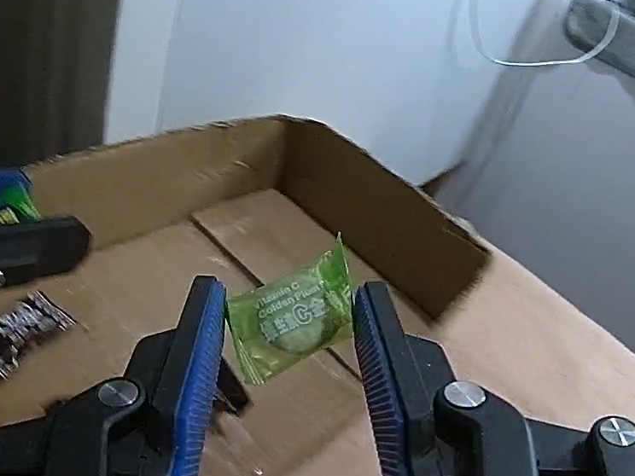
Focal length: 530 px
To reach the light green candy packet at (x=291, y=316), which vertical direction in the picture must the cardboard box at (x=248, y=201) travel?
down
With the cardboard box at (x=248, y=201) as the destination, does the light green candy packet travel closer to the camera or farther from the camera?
farther
